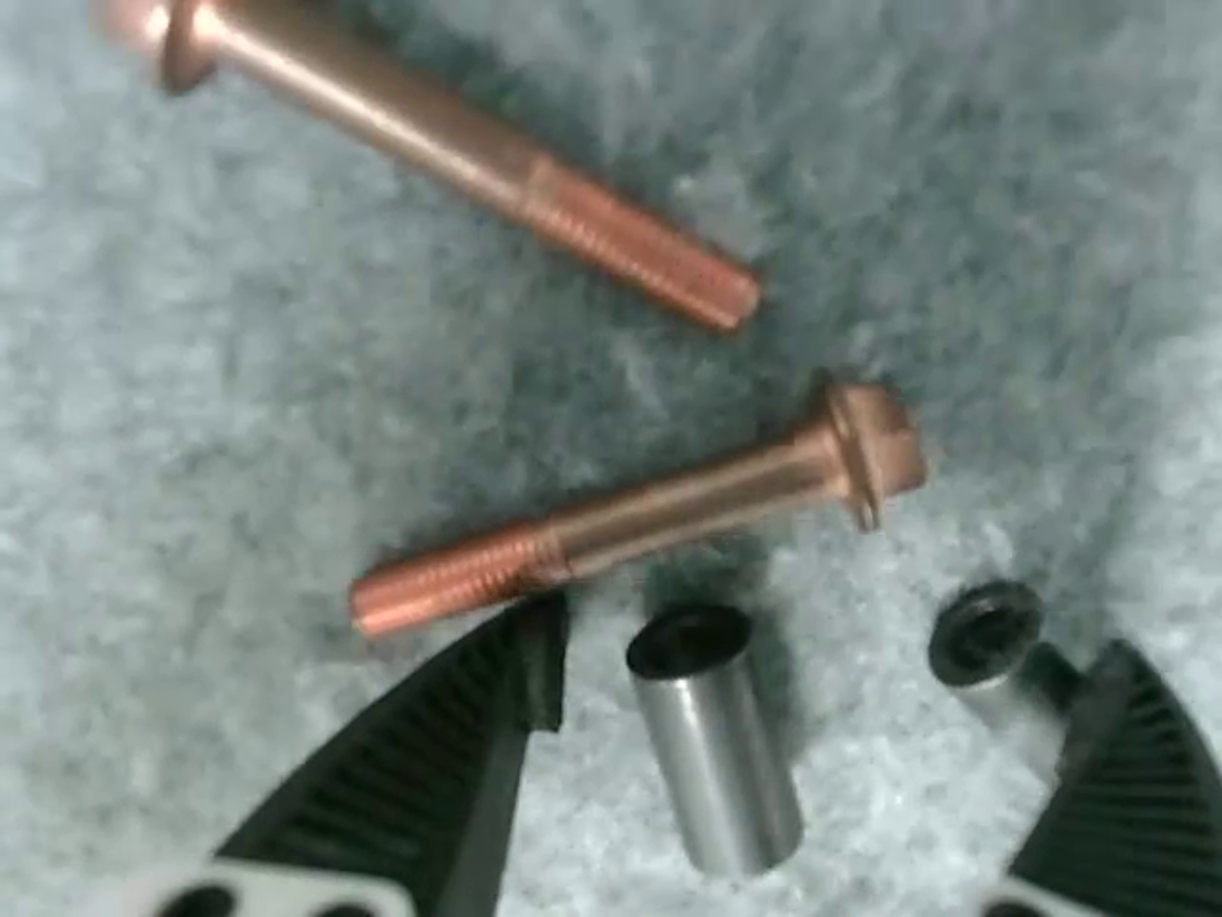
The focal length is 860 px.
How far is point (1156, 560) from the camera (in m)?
0.120
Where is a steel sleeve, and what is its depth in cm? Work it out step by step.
Pixel: (711, 755)
Opposite edges: (680, 606), (749, 874)
Size in the image = sqrt((749 - 680)**2 + (874 - 606)**2) = 277 px
Actual size ~ 3.8 cm
Depth = focal length * actual size / size in the image = 860 * 3.8 / 277 = 11.8 cm
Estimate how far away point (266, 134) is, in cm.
9.6
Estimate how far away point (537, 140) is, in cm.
9.8
